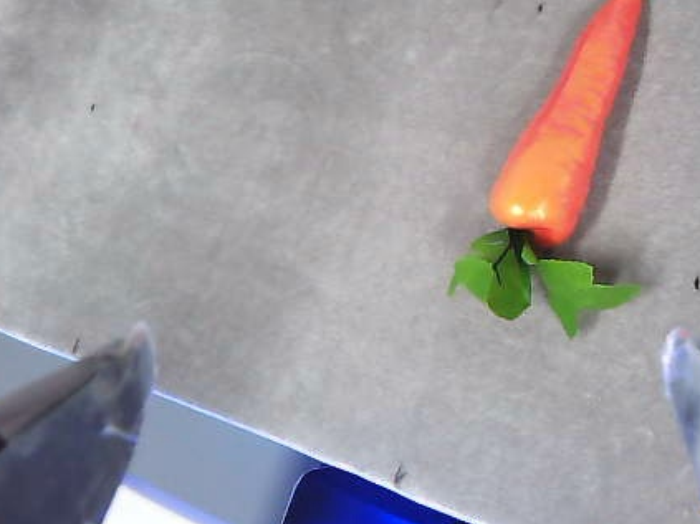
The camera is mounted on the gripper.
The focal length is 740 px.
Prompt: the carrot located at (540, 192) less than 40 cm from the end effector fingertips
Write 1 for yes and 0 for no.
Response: 1

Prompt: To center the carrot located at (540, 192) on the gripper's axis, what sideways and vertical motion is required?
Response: right by 5.5 cm, then down by 3.9 cm

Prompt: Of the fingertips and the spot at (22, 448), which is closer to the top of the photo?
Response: the fingertips

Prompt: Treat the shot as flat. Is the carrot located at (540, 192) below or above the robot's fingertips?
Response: above

